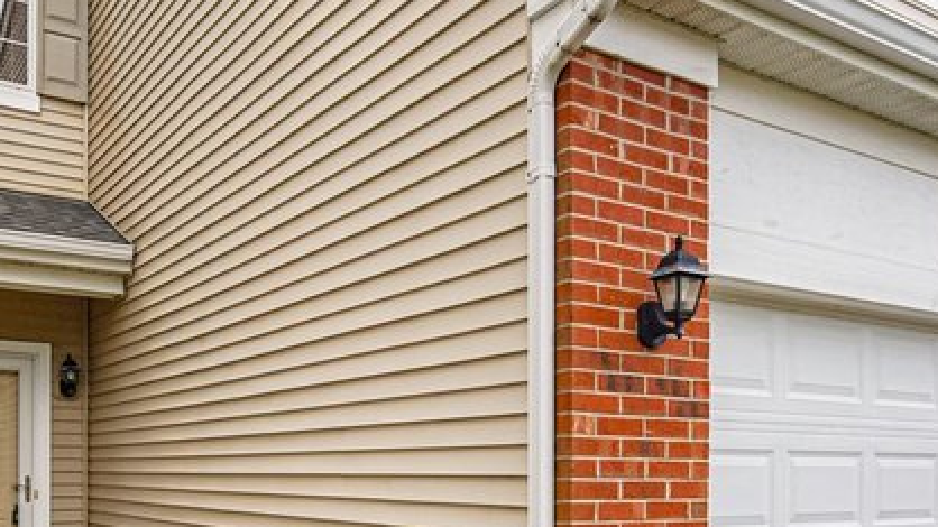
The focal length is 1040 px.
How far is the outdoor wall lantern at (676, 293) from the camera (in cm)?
344.7
